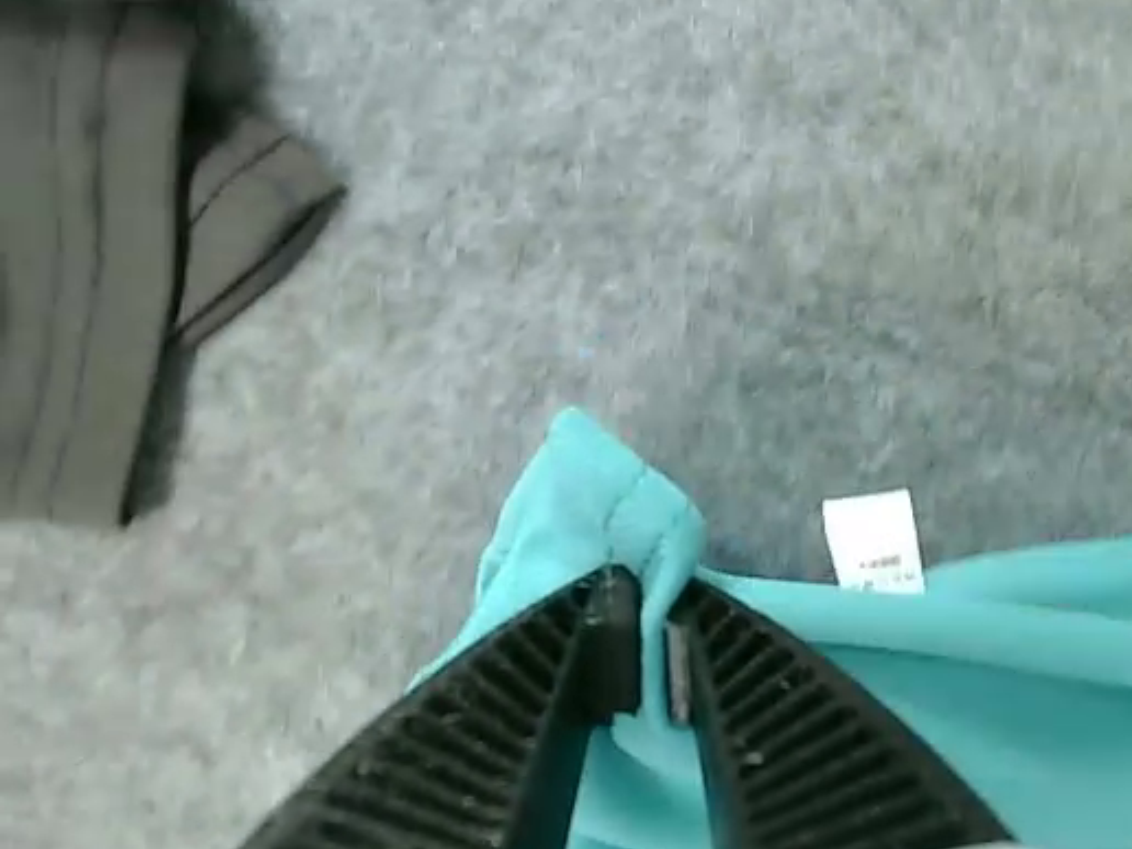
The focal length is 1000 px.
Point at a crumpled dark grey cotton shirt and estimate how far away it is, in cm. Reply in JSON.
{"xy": [88, 209], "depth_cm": 16.1}
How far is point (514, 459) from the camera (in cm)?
18.5
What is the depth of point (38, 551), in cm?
18.7
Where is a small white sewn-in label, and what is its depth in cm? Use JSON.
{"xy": [876, 538], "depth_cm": 18.9}
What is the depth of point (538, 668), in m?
0.11
